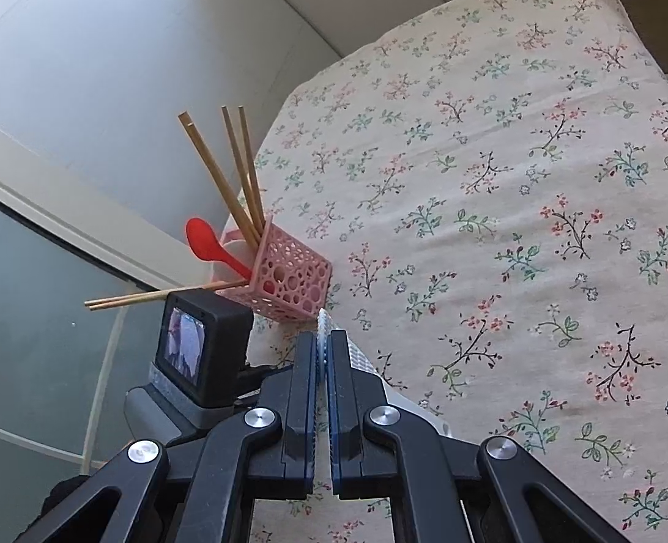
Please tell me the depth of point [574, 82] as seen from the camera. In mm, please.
Maybe 290 mm.
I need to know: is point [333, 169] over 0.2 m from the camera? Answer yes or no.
yes
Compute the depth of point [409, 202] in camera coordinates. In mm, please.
381 mm from the camera.
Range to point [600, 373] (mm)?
Maybe 202 mm.
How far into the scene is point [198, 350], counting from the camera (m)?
I'd say 0.224 m.
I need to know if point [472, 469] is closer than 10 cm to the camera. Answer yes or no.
yes
